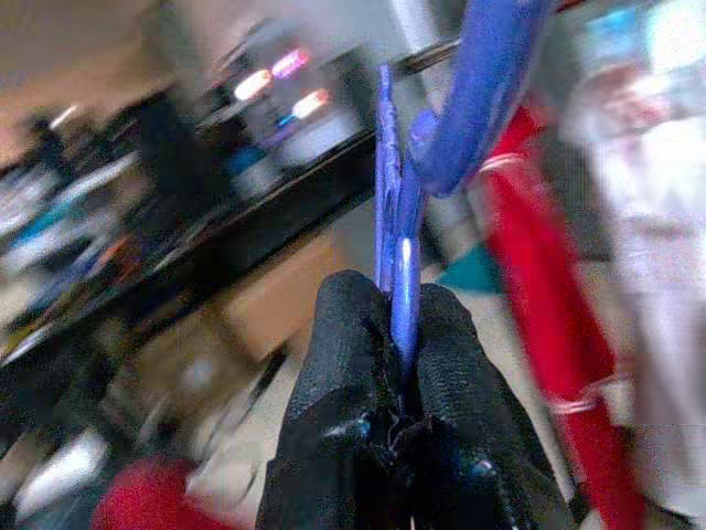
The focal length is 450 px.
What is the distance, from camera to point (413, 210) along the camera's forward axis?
73mm

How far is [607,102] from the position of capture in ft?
1.544

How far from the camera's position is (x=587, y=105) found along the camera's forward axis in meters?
0.489

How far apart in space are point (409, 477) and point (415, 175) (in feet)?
0.138

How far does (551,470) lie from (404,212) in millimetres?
43

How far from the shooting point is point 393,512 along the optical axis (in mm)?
56

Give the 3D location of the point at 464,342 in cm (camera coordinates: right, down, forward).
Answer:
(1.8, 1.3, 7.1)

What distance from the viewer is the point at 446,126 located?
0.061 metres

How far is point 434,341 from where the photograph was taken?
0.234ft

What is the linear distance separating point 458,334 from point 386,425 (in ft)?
0.069

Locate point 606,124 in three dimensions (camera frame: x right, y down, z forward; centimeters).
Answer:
(27.4, -14.6, 48.0)

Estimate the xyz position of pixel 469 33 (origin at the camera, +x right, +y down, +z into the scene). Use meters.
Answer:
(0.014, -0.028, 0.054)

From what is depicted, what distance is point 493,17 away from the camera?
2.00 inches

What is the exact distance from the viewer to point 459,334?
0.073 m

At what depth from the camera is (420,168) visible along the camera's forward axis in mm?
63

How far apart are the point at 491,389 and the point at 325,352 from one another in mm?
25
